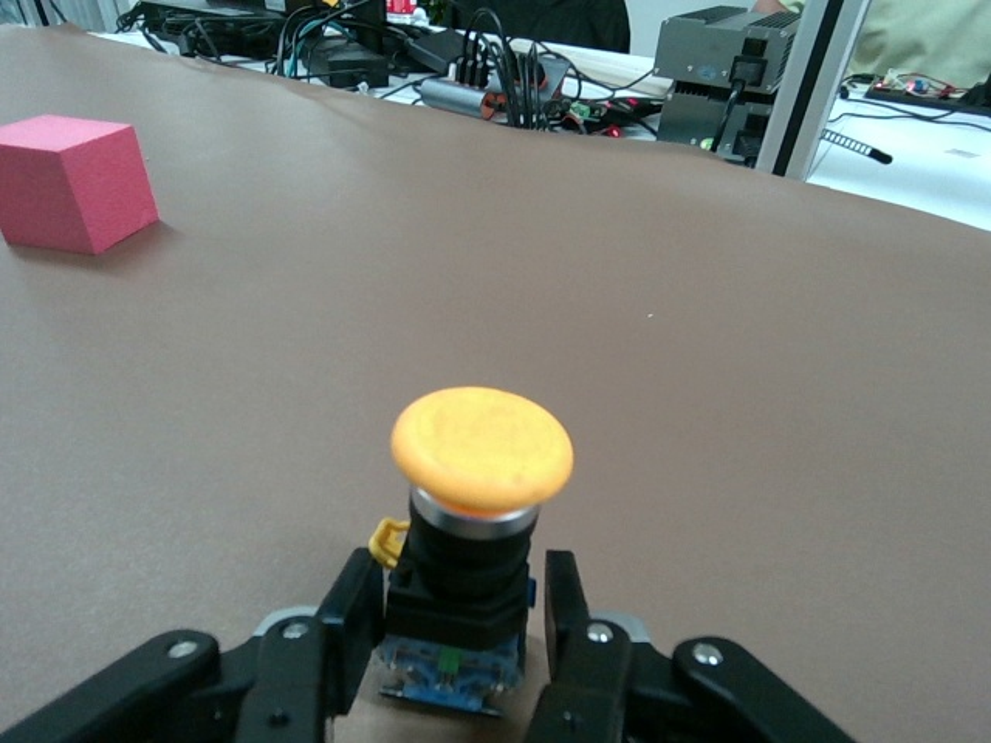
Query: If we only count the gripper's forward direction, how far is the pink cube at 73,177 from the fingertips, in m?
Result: 0.17
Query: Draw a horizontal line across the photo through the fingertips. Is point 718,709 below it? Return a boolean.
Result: true
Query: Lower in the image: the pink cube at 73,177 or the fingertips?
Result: the fingertips
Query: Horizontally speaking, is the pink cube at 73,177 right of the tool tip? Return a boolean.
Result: false
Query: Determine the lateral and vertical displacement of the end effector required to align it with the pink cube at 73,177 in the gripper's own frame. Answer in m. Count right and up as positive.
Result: [-0.22, 0.16]
